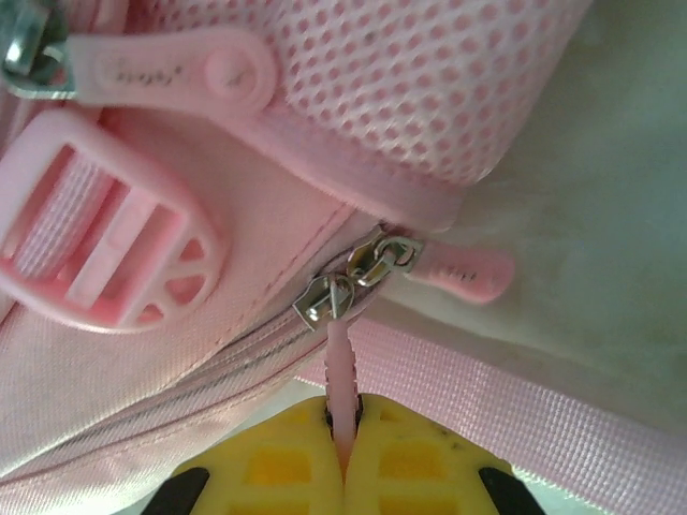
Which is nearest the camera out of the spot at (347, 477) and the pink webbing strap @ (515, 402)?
The spot at (347, 477).

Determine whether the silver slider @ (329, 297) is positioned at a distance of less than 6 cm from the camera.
Nope.

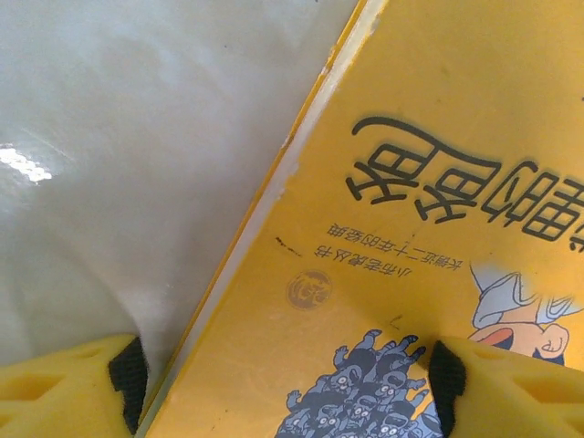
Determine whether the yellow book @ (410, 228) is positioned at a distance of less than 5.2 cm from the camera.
Nope.

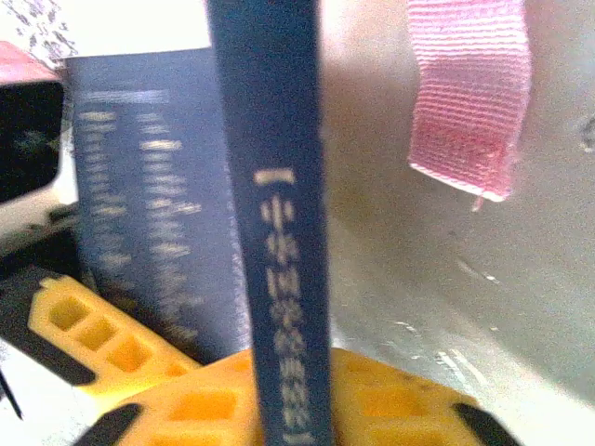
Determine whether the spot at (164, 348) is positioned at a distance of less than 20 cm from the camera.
Yep.

